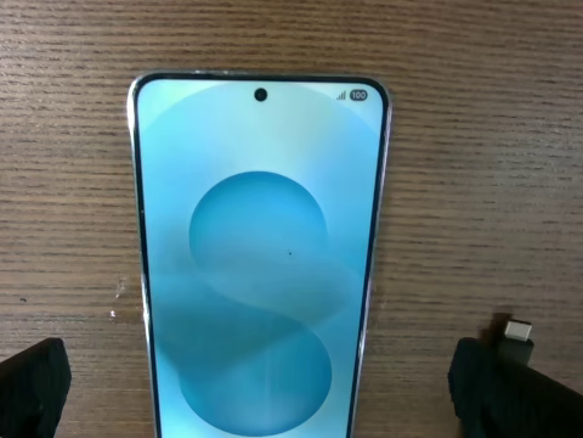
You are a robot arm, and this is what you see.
**Estimate the straight-line distance from the gripper tips to the phone at (260, 145). Use metres.**
0.056

